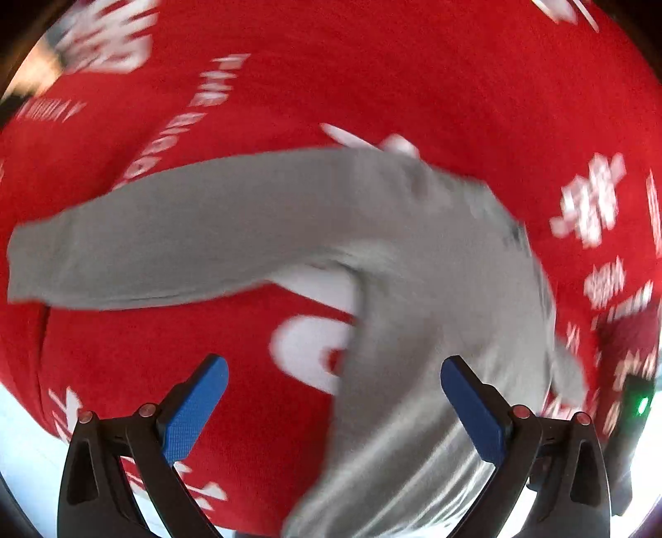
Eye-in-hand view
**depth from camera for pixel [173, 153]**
21.2cm

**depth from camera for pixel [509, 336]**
29.0cm

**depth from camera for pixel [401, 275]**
23.5cm

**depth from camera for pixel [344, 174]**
24.7cm

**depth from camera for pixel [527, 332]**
31.6cm

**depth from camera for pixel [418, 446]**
19.9cm

